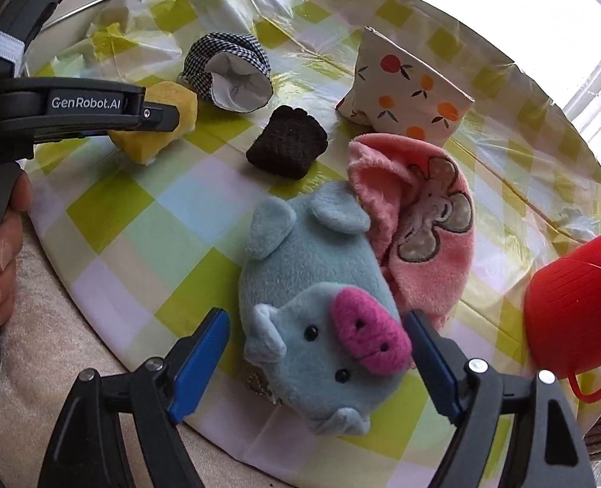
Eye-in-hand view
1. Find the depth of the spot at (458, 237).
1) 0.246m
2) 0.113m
2)
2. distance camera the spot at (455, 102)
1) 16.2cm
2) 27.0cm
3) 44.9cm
1)
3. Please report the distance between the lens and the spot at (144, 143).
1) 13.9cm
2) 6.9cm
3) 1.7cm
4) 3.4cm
1)
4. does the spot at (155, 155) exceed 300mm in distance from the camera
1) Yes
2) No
2)
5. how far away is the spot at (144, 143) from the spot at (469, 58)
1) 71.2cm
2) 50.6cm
2)
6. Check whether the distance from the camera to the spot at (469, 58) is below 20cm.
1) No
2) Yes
1)
